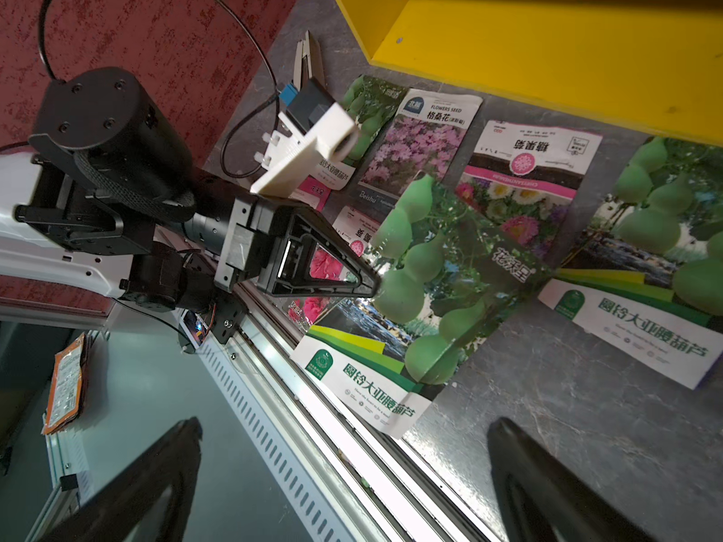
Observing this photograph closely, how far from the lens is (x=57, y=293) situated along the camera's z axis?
605mm

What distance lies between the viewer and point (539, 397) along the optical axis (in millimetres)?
290

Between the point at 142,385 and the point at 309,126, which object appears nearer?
the point at 309,126

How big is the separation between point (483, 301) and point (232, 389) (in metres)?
0.398

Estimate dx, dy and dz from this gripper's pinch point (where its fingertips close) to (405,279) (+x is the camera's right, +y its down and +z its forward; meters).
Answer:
(0.038, -0.043, 0.130)

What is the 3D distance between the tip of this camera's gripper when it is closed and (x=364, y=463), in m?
0.289

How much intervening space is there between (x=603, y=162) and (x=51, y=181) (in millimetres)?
488

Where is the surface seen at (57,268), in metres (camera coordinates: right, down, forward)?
(-0.355, -0.002, 0.326)

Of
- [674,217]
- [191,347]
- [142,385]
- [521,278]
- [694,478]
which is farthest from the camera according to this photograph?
[142,385]

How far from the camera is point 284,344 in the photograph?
43.2 centimetres

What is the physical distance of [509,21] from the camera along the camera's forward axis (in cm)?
38.5

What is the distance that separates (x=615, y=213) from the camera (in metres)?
0.298

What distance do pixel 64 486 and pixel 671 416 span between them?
92.4cm

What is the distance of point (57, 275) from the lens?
329 mm

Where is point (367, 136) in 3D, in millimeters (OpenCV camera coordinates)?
(7, -188, 453)

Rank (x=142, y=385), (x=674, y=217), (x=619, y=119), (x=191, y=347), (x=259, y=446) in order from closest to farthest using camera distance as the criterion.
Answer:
(x=674, y=217)
(x=619, y=119)
(x=259, y=446)
(x=191, y=347)
(x=142, y=385)

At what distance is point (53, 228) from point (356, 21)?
0.436 meters

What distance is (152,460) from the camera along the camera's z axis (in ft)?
0.238

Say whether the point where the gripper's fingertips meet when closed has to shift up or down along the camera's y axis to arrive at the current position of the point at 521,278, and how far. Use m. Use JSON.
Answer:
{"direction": "up", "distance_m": 0.045}

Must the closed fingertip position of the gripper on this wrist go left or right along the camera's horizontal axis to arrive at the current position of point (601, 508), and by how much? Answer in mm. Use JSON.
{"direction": "right", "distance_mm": 58}

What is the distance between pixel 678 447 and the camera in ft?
0.809

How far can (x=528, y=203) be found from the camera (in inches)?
13.06

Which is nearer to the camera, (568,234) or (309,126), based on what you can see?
(309,126)

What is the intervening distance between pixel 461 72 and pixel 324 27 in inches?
13.18

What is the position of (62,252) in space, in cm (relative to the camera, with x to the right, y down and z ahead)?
(-35.0, -2.0, 32.7)

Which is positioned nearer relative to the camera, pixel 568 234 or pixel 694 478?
pixel 694 478

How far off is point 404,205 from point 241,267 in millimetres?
122
